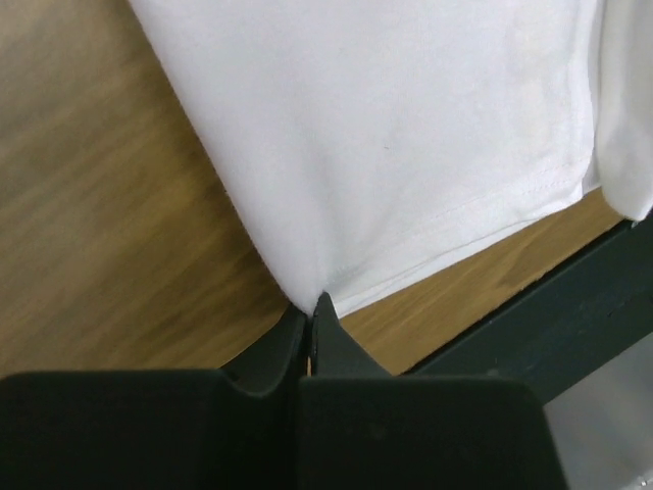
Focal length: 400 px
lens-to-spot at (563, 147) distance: 15 cm
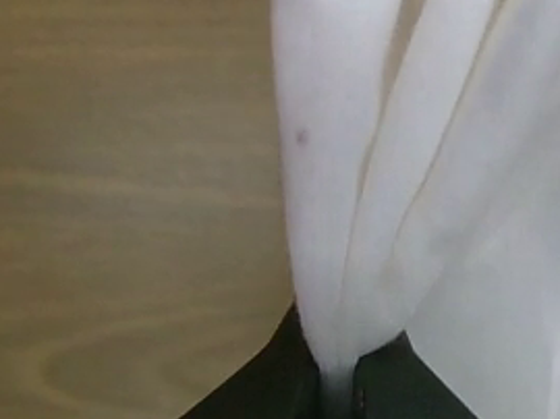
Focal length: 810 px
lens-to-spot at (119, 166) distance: 23 cm
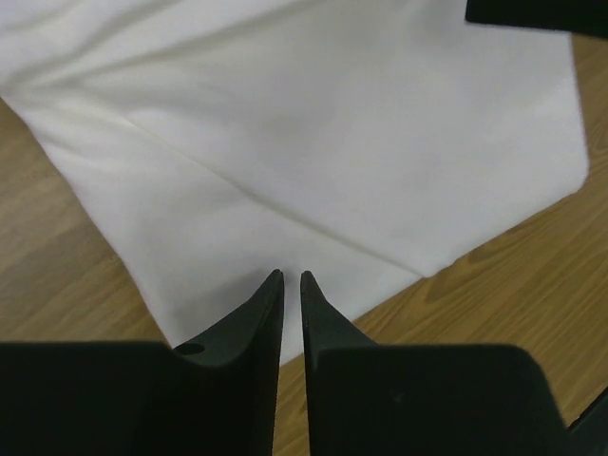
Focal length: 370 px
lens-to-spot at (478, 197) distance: 19 cm
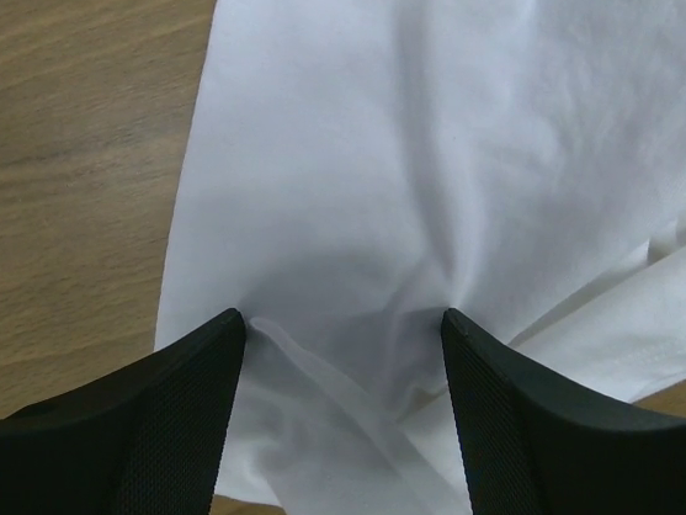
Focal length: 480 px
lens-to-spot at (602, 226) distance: 14 cm
